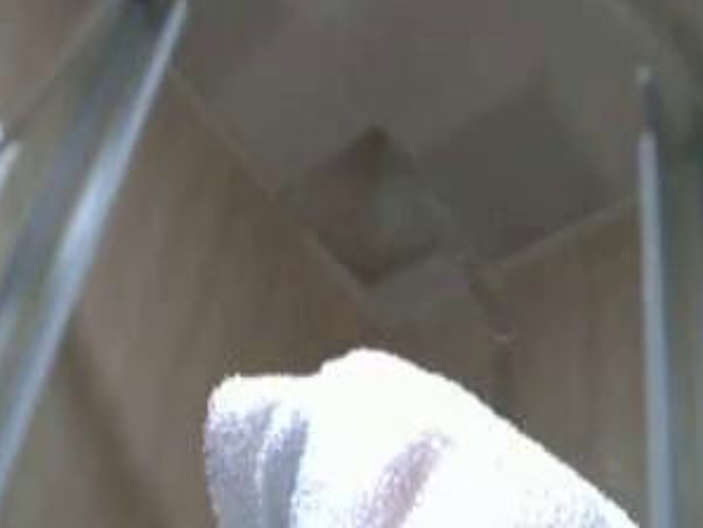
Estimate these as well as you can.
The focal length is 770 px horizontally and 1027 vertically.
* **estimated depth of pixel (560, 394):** 1.2 m
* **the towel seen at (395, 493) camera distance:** 0.2 m
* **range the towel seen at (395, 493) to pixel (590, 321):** 1.1 m
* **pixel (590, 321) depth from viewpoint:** 1.3 m
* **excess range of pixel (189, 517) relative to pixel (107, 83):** 0.3 m
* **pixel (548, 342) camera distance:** 1.3 m
